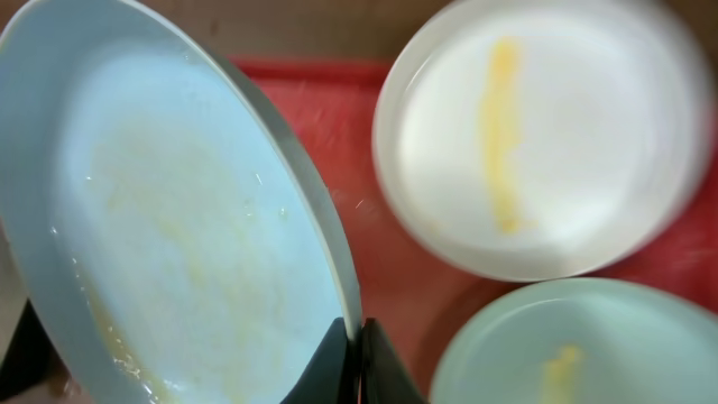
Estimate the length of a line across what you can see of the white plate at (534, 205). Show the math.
Physical span ~ 21.4 cm
Opposite edges: (374, 140), (708, 140)
Apparent span = 708 - 374 = 334 px
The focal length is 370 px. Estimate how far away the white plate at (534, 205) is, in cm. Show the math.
Depth = focal length * physical span / apparent span = 370 * 21.4 / 334 = 23.7 cm
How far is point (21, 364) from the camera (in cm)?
29.7
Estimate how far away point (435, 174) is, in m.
0.265
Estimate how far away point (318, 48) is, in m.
0.308
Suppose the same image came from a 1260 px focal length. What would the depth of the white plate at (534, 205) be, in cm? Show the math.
Depth = focal length * physical span / apparent span = 1260 * 21.4 / 334 = 80.7 cm
